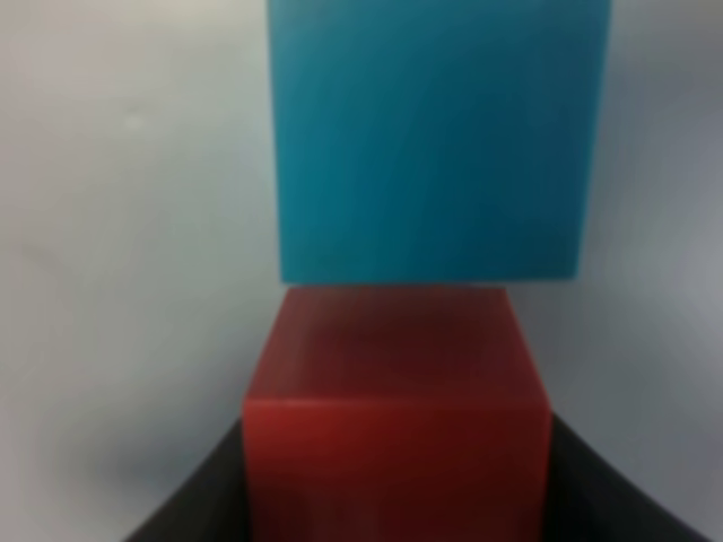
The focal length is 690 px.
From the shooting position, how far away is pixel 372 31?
0.281 feet

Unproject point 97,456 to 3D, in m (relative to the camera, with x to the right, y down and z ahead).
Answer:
(-0.059, 0.041, 0.153)

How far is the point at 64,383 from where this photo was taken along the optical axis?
0.468ft

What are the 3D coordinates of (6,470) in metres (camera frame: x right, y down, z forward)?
(-0.077, 0.043, 0.150)

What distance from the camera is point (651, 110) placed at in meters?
0.133

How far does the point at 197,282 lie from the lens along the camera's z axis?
0.137 m

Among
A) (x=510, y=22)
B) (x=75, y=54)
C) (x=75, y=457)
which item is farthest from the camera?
(x=75, y=457)

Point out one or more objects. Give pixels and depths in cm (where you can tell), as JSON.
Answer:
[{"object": "blue cube", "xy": [435, 136], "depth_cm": 9.0}, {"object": "red block", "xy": [394, 439]}]

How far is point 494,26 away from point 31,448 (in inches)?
5.01

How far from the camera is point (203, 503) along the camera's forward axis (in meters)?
0.102

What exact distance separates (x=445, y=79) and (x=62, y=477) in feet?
0.404

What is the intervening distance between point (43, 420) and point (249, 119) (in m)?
0.077

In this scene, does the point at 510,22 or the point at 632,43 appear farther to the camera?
the point at 632,43

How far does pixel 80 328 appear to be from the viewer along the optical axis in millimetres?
138

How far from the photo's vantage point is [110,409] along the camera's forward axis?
147 millimetres

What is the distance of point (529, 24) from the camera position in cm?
8.7

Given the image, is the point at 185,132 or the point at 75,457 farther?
the point at 75,457

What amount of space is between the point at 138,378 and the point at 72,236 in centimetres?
3.2
